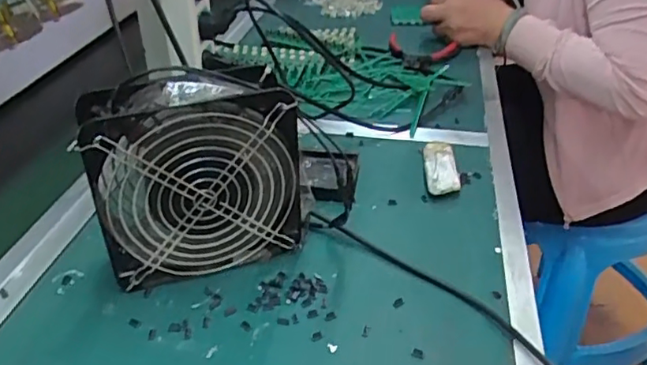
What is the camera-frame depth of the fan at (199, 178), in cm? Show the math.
Edges: (69, 148), (297, 148)
Physical span across the view ≈ 17.7 cm
Span in the image = 297 - 69 = 228 px
Focal length ≈ 590 px
Distance from the camera = focal length * physical span / span in the image = 590 * 17.7 / 228 = 45.8 cm
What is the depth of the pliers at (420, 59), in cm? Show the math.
Edges: (388, 41), (459, 52)
Physical span across the view ≈ 10.1 cm
Span in the image = sqrt((459 - 388)^2 + (52 - 41)^2) = 72 px
Distance from the camera = focal length * physical span / span in the image = 590 * 10.1 / 72 = 82.8 cm
